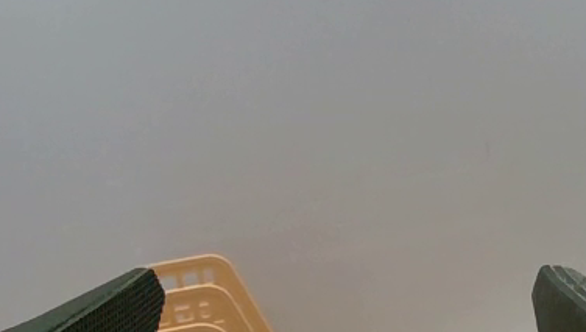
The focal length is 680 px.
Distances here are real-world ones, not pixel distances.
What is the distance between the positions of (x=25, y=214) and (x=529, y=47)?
532 mm

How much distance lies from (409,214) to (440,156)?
0.071 meters

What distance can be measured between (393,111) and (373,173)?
0.068 meters

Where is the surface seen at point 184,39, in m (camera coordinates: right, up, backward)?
(-0.099, 0.118, -0.658)

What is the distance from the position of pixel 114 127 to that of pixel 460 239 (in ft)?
1.241

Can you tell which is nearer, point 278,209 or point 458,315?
point 278,209

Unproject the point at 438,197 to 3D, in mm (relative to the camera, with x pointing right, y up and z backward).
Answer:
(159, -34, -721)

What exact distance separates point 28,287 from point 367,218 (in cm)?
34.4

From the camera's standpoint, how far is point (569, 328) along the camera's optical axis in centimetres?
11.9

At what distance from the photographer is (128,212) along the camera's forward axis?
688 mm

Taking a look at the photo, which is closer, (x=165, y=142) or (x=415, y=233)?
(x=165, y=142)

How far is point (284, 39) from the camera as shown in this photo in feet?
2.189

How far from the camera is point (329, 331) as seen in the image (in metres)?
0.740

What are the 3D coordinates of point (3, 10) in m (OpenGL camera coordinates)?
(-0.252, 0.137, -0.638)

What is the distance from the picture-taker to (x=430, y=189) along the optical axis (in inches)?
28.24

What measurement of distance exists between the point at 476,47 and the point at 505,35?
35 mm

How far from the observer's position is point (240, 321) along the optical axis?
583 mm

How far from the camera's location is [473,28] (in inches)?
26.97

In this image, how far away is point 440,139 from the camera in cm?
70.7

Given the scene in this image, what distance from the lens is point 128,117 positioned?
2.194ft
